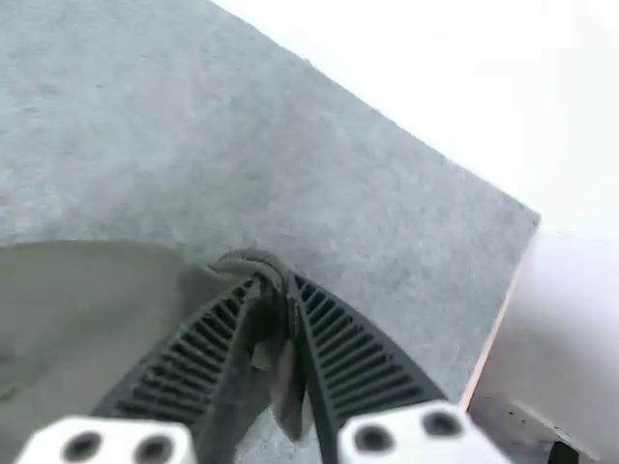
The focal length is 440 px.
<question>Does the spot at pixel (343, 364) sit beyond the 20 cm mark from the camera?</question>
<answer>no</answer>
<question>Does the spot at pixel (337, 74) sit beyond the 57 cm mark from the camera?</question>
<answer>no</answer>
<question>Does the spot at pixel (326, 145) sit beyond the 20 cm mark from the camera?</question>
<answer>yes</answer>
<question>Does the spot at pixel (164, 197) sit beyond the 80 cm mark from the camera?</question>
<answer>no</answer>
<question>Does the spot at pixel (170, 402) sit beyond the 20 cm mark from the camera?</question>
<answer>no</answer>
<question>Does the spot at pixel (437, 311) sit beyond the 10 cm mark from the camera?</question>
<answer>yes</answer>
